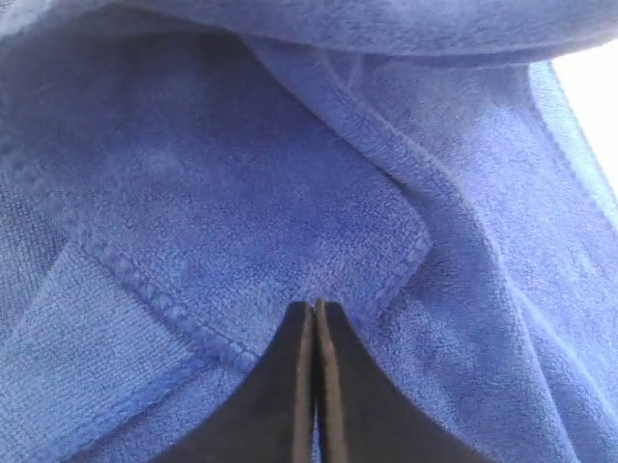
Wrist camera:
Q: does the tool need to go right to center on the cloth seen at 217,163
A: No.
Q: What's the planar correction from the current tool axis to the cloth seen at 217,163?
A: Left by 32 mm, up by 29 mm.
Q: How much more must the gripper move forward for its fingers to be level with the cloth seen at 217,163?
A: Approx. 58 mm.
